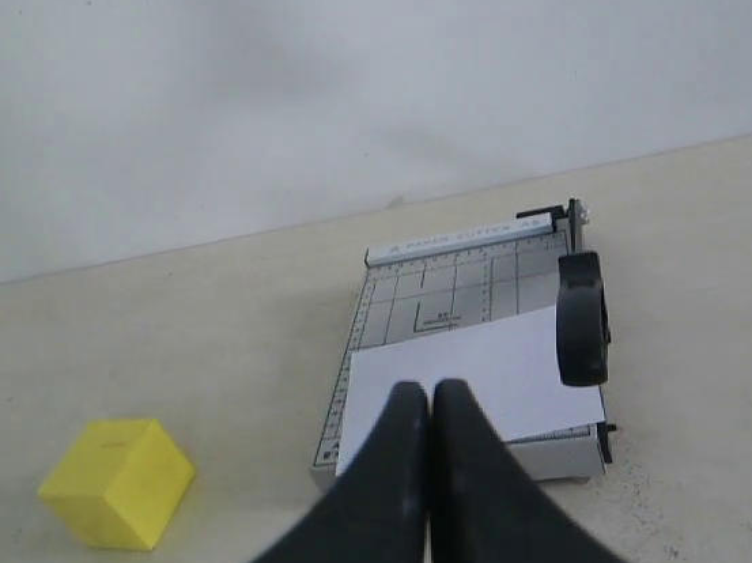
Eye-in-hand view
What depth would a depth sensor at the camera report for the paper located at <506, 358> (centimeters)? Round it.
44 cm.
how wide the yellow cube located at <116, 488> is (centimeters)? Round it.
8 cm.
